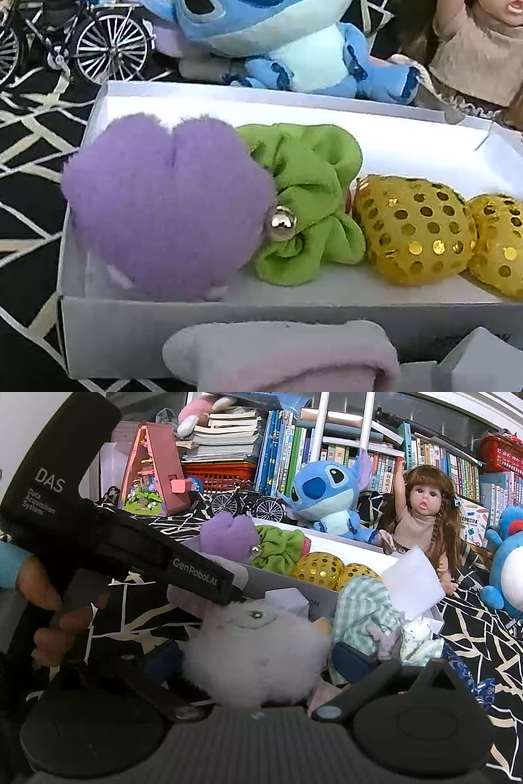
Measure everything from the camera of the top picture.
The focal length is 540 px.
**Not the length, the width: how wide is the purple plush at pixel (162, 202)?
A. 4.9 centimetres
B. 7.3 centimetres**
B

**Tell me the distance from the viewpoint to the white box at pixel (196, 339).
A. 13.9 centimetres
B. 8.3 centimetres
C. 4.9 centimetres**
A

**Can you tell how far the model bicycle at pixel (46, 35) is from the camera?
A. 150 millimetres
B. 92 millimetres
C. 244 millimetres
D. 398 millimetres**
D

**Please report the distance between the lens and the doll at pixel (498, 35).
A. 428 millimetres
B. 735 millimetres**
A

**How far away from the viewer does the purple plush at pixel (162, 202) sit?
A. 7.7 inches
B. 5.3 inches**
A

